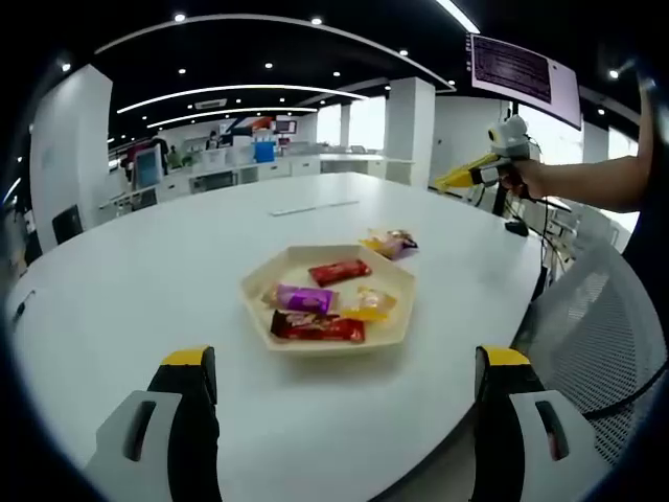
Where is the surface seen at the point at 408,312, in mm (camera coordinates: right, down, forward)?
(70, 62, 224)

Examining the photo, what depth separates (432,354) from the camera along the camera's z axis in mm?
205

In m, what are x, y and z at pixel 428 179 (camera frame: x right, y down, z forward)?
(1.793, -1.573, 4.236)

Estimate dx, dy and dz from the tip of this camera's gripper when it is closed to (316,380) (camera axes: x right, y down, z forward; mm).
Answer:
(-22, 65, 54)

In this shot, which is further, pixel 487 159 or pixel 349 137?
pixel 349 137

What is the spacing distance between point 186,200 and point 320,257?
33.30 inches

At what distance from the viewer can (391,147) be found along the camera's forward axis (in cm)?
410.9

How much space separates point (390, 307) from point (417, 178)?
14.355ft

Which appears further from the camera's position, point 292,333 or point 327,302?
point 327,302

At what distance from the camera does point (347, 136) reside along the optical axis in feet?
18.09

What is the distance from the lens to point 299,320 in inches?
8.66

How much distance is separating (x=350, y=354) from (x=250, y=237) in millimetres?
348

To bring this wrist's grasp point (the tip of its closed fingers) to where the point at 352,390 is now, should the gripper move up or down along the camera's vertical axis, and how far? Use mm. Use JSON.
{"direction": "down", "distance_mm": 71}

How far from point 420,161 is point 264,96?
4655 mm

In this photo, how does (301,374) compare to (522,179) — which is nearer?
(301,374)

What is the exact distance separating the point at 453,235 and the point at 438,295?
26.9cm

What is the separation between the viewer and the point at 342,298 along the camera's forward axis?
0.913ft

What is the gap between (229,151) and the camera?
79.79 inches

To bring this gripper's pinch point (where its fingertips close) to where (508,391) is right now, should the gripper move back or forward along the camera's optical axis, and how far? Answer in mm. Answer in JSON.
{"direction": "back", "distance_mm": 73}

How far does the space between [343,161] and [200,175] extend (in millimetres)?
1936

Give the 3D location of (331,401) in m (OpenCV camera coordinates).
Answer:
(-0.010, 0.126, 0.160)

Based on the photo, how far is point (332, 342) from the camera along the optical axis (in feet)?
0.69

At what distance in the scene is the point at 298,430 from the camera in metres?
0.13

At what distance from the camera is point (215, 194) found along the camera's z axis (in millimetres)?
866

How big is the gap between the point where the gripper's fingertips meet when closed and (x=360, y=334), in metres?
0.10

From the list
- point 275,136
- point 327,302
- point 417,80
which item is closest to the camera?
point 327,302

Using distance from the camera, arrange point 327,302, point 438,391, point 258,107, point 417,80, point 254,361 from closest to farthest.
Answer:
1. point 438,391
2. point 254,361
3. point 327,302
4. point 417,80
5. point 258,107
